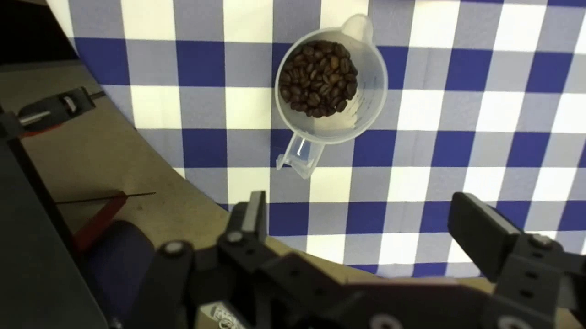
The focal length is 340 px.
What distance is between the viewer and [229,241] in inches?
4.39

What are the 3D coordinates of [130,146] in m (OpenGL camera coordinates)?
(-0.508, 0.057, -1.052)

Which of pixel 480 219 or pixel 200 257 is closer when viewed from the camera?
pixel 200 257

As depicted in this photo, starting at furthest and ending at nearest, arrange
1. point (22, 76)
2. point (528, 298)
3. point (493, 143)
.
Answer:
point (22, 76) > point (493, 143) > point (528, 298)

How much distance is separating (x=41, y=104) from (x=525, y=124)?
0.478 metres

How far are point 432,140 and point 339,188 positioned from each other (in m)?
0.113

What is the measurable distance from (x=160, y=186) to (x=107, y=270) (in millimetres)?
297

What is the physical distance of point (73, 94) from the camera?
31.3 centimetres

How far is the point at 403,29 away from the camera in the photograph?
0.323 metres

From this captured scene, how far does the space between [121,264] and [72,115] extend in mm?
777

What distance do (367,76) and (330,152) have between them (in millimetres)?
87

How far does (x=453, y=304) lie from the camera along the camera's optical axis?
0.089 m

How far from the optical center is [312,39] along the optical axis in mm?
296

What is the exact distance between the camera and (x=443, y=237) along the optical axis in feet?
1.336

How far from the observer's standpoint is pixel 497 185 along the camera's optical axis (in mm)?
390

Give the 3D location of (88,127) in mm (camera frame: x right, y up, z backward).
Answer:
(-622, 115, -1026)

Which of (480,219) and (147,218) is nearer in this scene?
(480,219)

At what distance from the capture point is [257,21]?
1.009 feet

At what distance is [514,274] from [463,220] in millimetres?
59

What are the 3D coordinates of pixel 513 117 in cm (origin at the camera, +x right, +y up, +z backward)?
(23.9, 5.1, -36.4)

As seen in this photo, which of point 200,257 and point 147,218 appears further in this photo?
point 147,218

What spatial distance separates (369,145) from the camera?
1.179 feet

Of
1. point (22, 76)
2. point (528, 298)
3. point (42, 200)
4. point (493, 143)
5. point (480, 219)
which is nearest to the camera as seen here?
point (528, 298)
